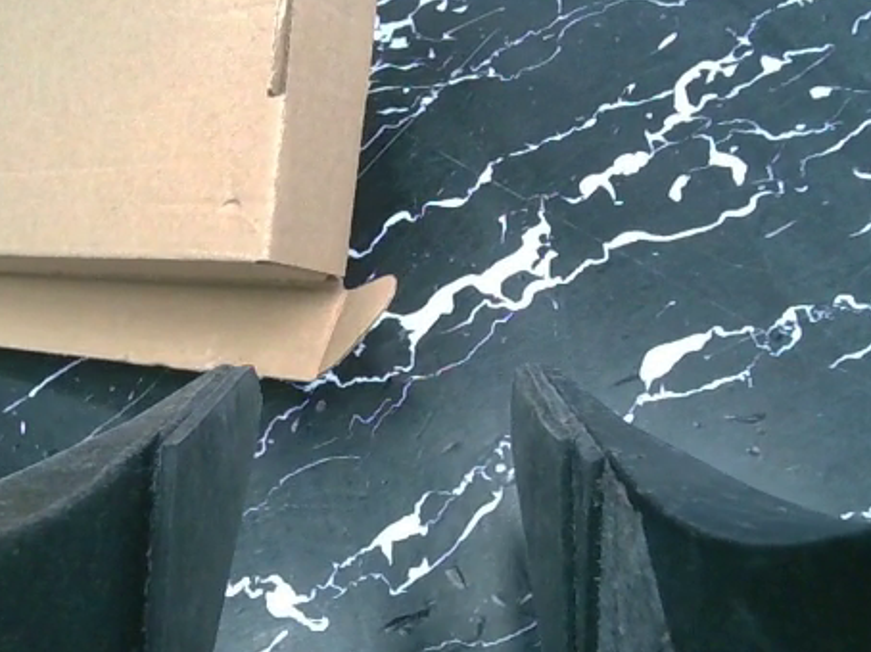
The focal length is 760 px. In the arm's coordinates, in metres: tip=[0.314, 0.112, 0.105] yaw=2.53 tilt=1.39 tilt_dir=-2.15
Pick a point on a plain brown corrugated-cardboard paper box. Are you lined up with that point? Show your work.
Plain brown corrugated-cardboard paper box: at (104, 169)
Spot straight below the gripper: (428, 497)
Offset right in the picture ~ -0.081 m
Offset up in the picture ~ 0.074 m
Picture right, in the arm's axes = (cos(yaw), sin(yaw)) = (cos(2.53), sin(2.53)) = (-0.819, 0.574)
Picture up, in the arm's axes = (-sin(yaw), cos(yaw)) = (-0.574, -0.819)
Move = offset right * picture right + offset up * picture up = -0.081 * (-0.819, 0.574) + 0.074 * (-0.574, -0.819) = (0.024, -0.107) m
Target = tip + move = (0.314, 0.112) + (0.024, -0.107) = (0.338, 0.005) m
Distance to move = sqrt(0.024**2 + (-0.107)**2) = 0.110 m
Lined up (within 0.02 m)? 0.110 >= 0.02, so no
